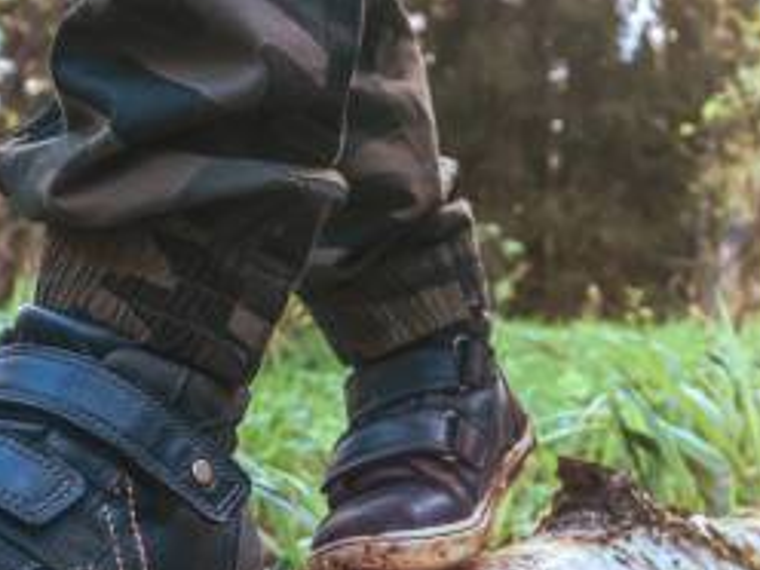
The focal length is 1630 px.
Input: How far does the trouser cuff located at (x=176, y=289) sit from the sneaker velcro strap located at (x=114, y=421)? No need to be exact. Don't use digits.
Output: two inches
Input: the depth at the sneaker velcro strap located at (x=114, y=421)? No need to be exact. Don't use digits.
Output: twenty-two inches
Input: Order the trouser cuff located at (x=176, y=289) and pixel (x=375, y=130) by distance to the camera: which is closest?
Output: the trouser cuff located at (x=176, y=289)
